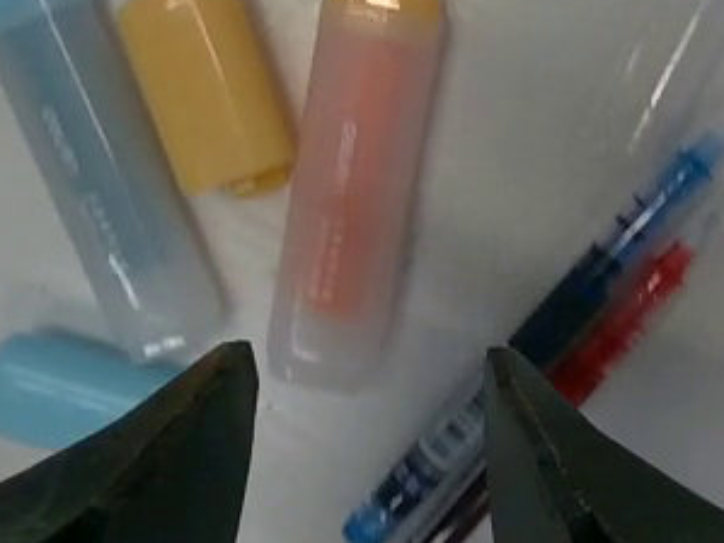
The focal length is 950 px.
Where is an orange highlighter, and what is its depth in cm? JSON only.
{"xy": [383, 13], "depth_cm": 17.9}
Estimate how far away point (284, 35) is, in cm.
19.2
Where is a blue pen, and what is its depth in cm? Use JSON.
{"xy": [577, 301], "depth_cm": 19.5}
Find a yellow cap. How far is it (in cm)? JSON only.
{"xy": [190, 35], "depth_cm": 17.8}
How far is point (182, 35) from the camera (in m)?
0.18
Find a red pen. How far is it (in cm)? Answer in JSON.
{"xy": [657, 279], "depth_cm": 19.3}
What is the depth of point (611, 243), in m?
0.19
